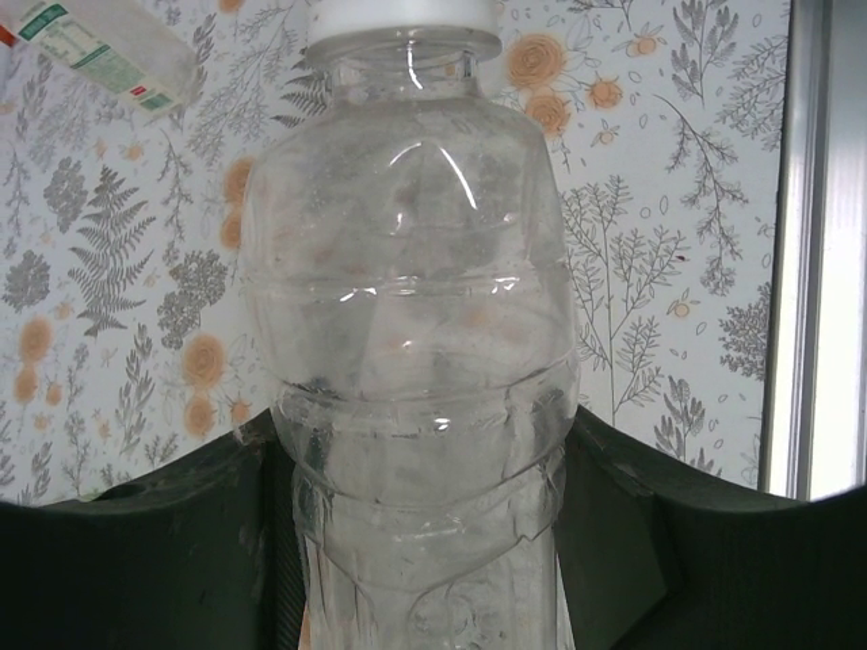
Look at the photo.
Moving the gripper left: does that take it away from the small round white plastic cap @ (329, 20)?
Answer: no
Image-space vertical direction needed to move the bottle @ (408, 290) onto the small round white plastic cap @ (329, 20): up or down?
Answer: up
